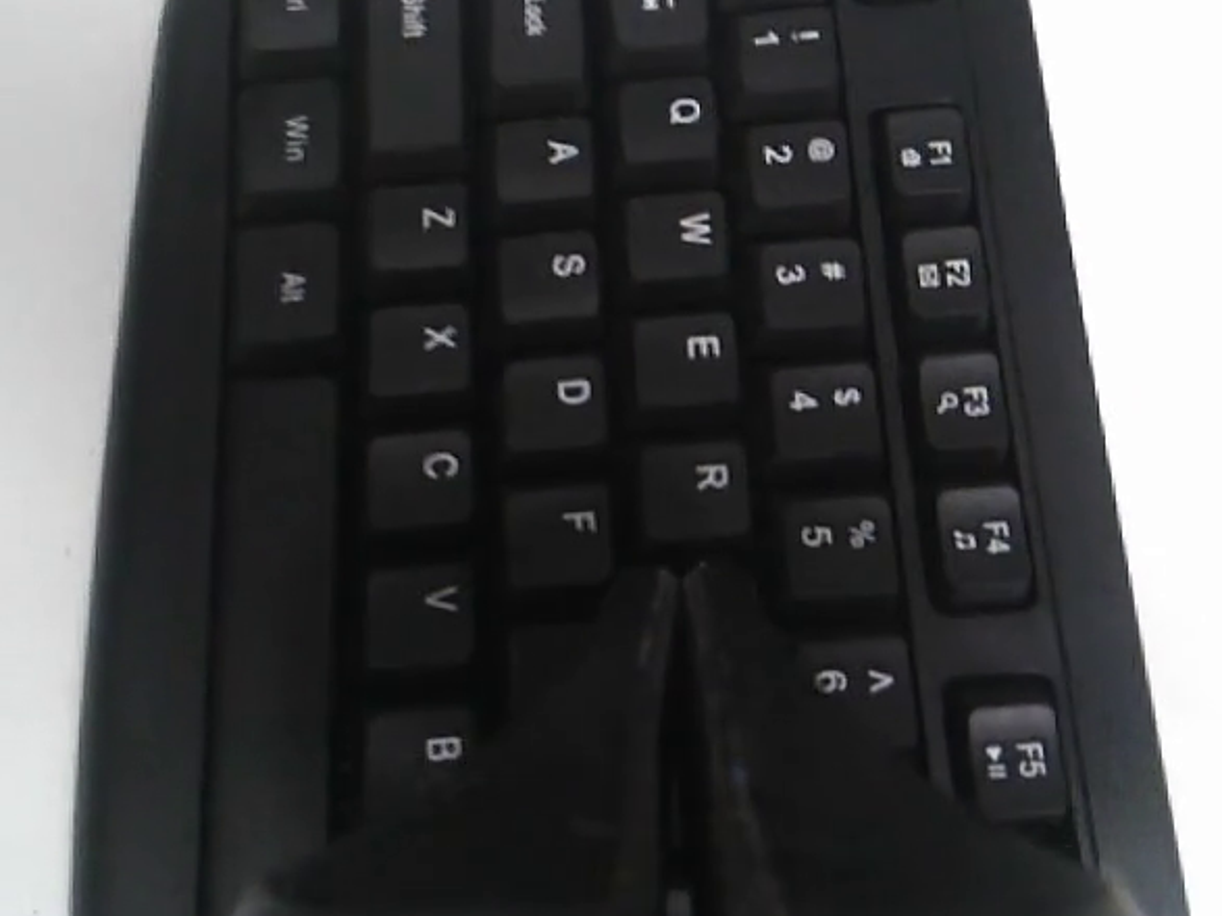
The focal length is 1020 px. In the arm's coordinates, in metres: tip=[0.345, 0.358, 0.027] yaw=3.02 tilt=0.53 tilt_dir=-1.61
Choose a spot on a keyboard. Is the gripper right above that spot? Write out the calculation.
Keyboard: at (292, 573)
Going straight down, the gripper lands at: (679, 684)
Gap right in the picture ~ -0.052 m
Gap up in the picture ~ 0.013 m
Picture right, in the arm's axes = (cos(yaw), sin(yaw)) = (cos(3.02), sin(3.02)) = (-0.993, 0.121)
Picture up, in the arm's axes = (-sin(yaw), cos(yaw)) = (-0.121, -0.993)
Move = gap right * picture right + gap up * picture up = -0.052 * (-0.993, 0.121) + 0.013 * (-0.121, -0.993) = (0.050, -0.019) m
Target = tip + move = (0.345, 0.358) + (0.050, -0.019) = (0.395, 0.339) m
Length of the move = sqrt(0.050**2 + (-0.019)**2) = 0.053 m
Lined up (within 0.02 m)? 0.053 >= 0.02, so no
